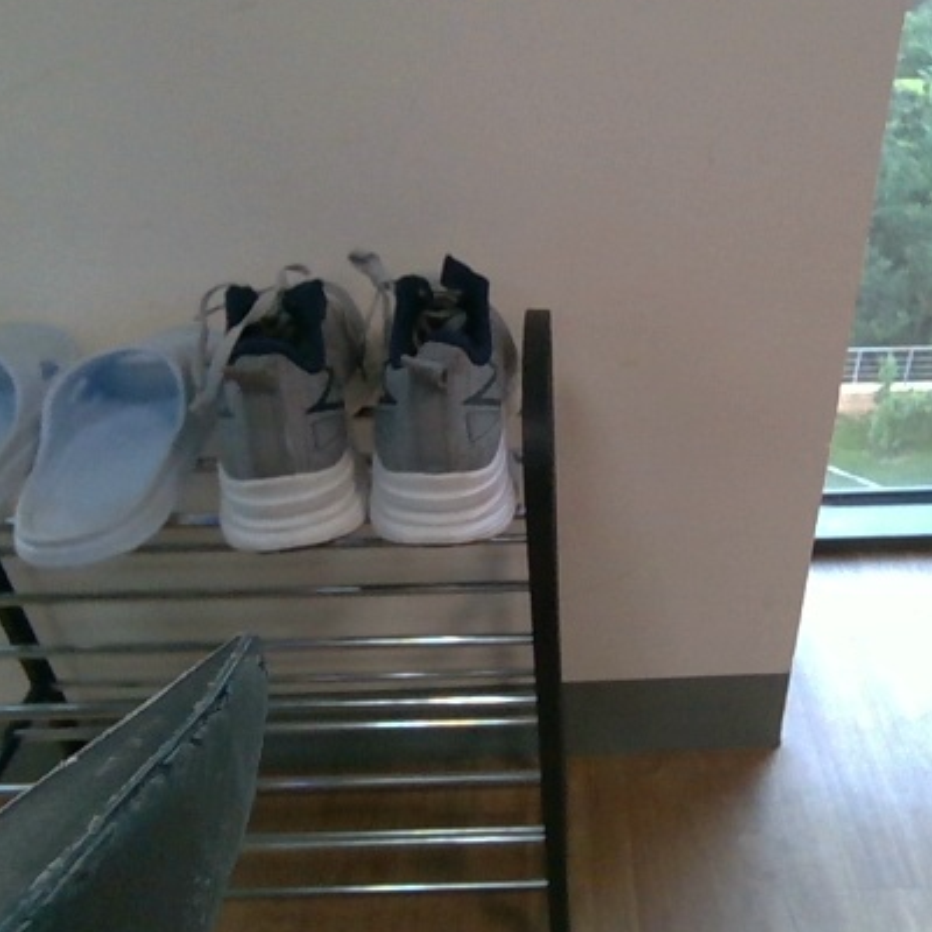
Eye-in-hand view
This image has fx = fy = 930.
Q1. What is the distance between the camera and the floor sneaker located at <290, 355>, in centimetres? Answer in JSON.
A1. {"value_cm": 50.6}

